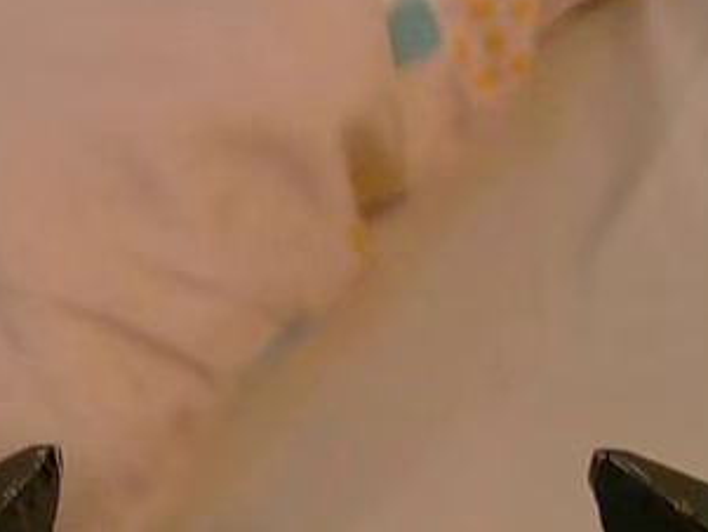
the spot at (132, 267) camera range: 219 mm.
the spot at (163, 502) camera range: 237 mm.
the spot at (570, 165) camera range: 378 mm.
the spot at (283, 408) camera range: 275 mm.
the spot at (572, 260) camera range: 346 mm.
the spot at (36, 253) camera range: 209 mm.
